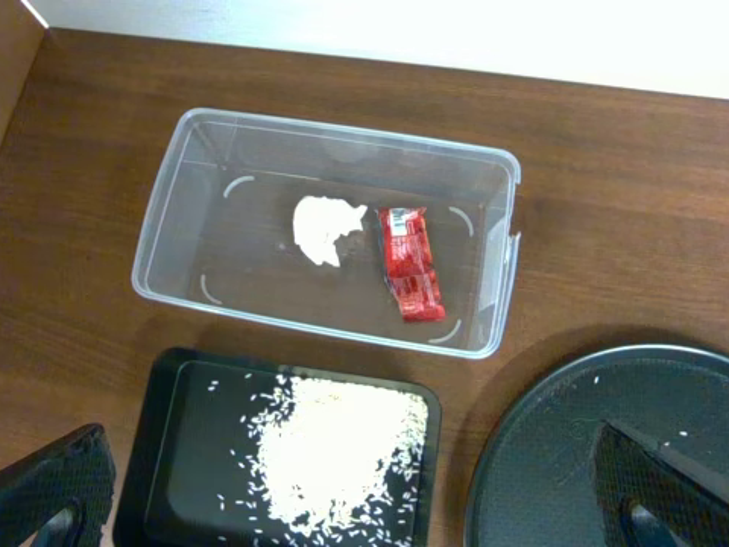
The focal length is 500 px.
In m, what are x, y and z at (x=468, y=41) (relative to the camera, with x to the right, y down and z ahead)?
(0.113, -0.252, 0.535)

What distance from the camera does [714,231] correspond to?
51.3 cm

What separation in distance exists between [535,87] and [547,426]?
1.222 ft

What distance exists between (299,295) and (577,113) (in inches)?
14.59

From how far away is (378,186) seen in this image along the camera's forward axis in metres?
0.533

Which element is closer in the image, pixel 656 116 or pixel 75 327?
pixel 75 327

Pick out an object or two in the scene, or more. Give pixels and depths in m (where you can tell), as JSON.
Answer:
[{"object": "white paper wad", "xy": [328, 230], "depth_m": 0.504}, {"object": "whitish grains", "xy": [330, 455], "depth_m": 0.465}, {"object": "shallow black tray", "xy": [179, 441], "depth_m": 0.474}, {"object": "red wrapper", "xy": [410, 265], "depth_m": 0.501}, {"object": "clear tub", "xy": [172, 198]}]

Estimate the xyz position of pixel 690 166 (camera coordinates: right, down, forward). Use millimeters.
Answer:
(351, -116, 533)

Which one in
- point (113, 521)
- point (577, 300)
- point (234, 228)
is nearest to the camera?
point (113, 521)

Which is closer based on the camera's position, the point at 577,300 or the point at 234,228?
the point at 577,300

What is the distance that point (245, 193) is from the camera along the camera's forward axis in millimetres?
542

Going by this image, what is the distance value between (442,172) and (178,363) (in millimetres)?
322

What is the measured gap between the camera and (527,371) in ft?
1.582

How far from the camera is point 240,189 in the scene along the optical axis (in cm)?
54.4

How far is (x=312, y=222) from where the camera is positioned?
49.9cm

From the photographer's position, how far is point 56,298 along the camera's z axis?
523 millimetres

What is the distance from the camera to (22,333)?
1.687 feet

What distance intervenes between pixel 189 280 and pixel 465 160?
0.305 metres
